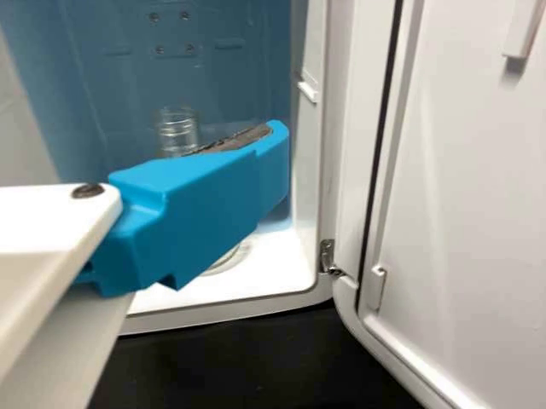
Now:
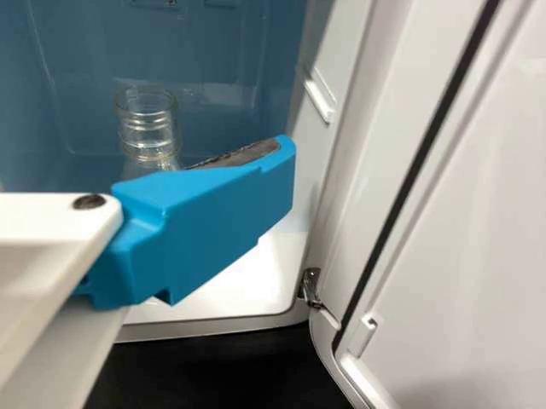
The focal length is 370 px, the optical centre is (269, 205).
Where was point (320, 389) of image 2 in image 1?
[350, 353]
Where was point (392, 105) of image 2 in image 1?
[357, 74]
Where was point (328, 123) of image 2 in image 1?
[315, 103]
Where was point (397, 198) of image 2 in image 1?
[376, 148]
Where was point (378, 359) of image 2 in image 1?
[394, 308]
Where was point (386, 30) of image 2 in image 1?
[341, 19]
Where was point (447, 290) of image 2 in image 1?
[429, 218]
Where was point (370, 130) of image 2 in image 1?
[346, 100]
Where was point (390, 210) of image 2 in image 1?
[373, 162]
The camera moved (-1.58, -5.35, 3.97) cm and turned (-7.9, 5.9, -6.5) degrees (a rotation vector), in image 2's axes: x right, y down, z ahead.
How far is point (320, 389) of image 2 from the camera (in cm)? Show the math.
Same point in image 1: (350, 353)
Lens distortion: small
Corrected for the turn = (350, 353) rotated by (7.9, -5.9, 6.5) degrees = (295, 300)
Parallax in y = 300 − 389 = -89 px
Pixels from centre = 300 − 205 = 95 px
Depth = (focal length × move down − pixels from centre × move ahead) ÷ parallax = (370 × (-5.35) − 95 × 3.97) ÷ (-89) = (-1979.5 − 377.15) ÷ (-89) = -2356.65 ÷ (-89) = 26.5 cm
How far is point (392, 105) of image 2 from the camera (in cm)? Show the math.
Same point in image 1: (357, 74)
Lens distortion: small
Corrected for the turn = (357, 74) rotated by (7.9, -5.9, 6.5) degrees = (339, 26)
Parallax in y = 26 − 105 = -79 px
Pixels from centre = 26 − 205 = -179 px
Depth = (focal length × move down − pixels from centre × move ahead) ÷ parallax = (370 × (-5.35) − (-179) × 3.97) ÷ (-79) = (-1979.5 − (-710.63)) ÷ (-79) = -1268.87 ÷ (-79) = 16.1 cm
